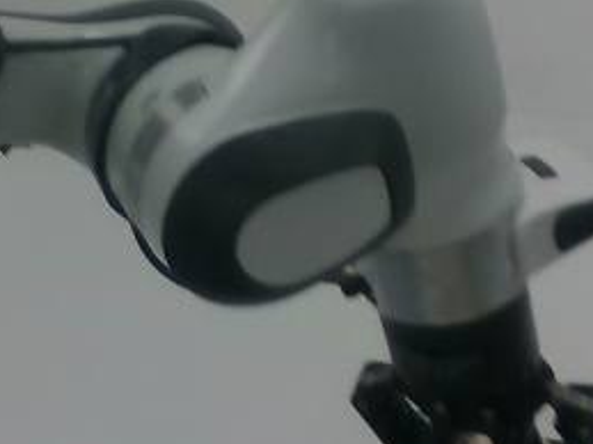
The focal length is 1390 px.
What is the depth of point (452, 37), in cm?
57.5
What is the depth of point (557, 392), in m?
0.697
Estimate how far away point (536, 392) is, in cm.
69.2
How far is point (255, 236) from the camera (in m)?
0.568
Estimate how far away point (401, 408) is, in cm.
76.1
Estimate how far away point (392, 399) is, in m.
0.750
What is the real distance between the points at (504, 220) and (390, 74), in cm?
10.3
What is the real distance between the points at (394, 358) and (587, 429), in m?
0.100
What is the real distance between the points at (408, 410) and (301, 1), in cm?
29.0
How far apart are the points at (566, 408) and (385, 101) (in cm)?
22.3
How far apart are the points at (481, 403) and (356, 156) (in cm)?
20.7
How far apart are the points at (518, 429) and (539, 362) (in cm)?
4.2
